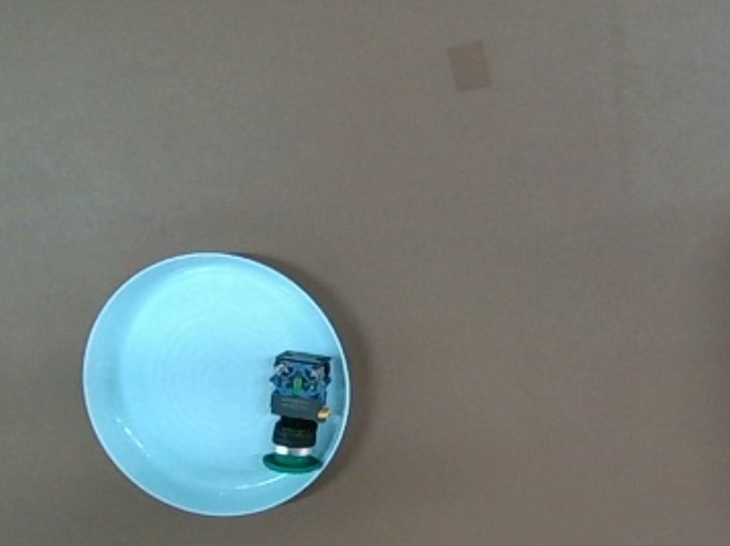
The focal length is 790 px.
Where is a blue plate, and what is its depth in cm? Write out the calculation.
Position in the image: (186, 343)
Endpoints: (84, 384), (347, 384)
Span in pixels = 347 − 84 = 263 px
Physical span ≈ 18.3 cm
Depth = focal length × physical span ÷ span in pixels = 790 × 18.3 ÷ 263 = 55.0 cm
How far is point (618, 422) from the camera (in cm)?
54.6
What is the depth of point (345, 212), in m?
0.532
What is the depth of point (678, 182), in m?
0.519
